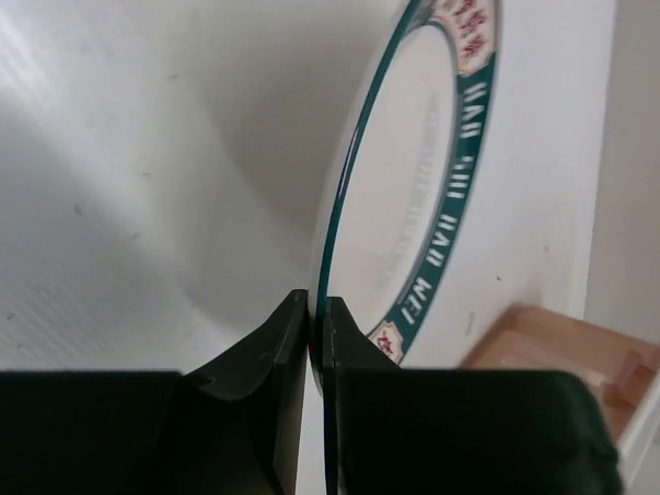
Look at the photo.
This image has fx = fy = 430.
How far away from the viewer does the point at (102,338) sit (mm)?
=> Approx. 196 mm
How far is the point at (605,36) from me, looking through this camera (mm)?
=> Approx. 463 mm
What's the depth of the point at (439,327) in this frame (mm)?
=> Approx. 416 mm
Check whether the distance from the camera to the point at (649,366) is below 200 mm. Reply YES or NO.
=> NO
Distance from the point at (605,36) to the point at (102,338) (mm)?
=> Approx. 554 mm
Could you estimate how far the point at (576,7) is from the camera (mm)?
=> Approx. 399 mm
